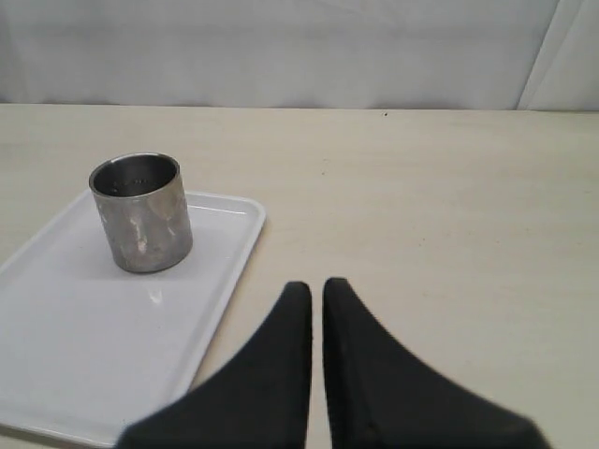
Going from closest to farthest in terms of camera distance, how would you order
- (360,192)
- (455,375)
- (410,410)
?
(410,410) → (455,375) → (360,192)

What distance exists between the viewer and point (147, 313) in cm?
36.1

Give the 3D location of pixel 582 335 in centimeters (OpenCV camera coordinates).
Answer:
(21.4, 9.8, 35.1)

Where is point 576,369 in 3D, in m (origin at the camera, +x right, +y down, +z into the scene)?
(0.195, 0.115, 0.327)

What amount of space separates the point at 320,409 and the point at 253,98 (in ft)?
1.69

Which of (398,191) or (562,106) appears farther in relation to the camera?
(562,106)

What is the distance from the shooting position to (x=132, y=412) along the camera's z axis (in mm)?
293

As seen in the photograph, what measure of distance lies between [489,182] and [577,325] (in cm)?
21.2

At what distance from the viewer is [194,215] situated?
47.0 centimetres

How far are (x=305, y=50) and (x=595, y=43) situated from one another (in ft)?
1.32

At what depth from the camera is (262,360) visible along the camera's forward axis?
0.08 m

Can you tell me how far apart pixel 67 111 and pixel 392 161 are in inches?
18.55

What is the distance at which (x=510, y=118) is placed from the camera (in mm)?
689

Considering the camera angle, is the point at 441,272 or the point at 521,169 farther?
the point at 521,169

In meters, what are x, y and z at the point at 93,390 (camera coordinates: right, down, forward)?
(-0.135, 0.122, 0.306)

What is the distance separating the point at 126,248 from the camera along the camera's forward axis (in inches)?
15.02

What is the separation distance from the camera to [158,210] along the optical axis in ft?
1.22

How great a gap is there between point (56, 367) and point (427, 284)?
288mm

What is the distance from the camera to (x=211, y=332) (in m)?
0.34

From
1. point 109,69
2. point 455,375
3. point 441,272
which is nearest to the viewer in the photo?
point 455,375

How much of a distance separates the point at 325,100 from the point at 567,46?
34.4cm

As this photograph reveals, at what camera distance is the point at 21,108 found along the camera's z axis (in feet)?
2.24
